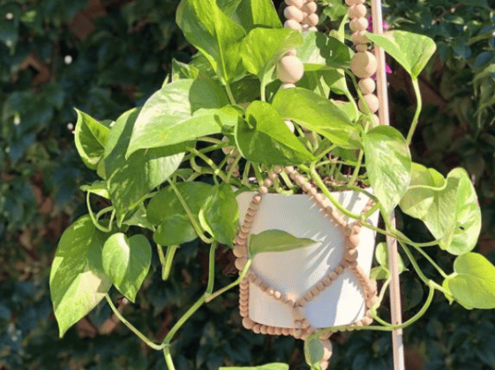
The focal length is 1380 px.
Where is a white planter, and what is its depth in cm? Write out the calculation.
Pixel: (306, 267)
Endpoints: (294, 334), (333, 193)
Apparent size = √((333 − 294)² + (334 − 193)²) = 146 px
Real size ≈ 14.2 cm
Depth = focal length × real size / apparent size = 1380 × 14.2 / 146 = 134.2 cm
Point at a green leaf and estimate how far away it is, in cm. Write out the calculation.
Pixel: (78, 273)
Endpoints: (62, 336), (87, 215)
Apparent size = √((87 − 62)² + (336 − 215)²) = 124 px
Real size ≈ 12.3 cm
Depth = focal length × real size / apparent size = 1380 × 12.3 / 124 = 136.9 cm
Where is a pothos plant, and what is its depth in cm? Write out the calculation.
Pixel: (236, 155)
Endpoints: (81, 187), (462, 169)
Apparent size = √((462 − 81)² + (187 − 169)²) = 381 px
Real size ≈ 37.7 cm
Depth = focal length × real size / apparent size = 1380 × 37.7 / 381 = 136.6 cm
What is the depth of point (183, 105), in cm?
130.5
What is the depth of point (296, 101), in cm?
129.8
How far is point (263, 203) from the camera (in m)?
1.35
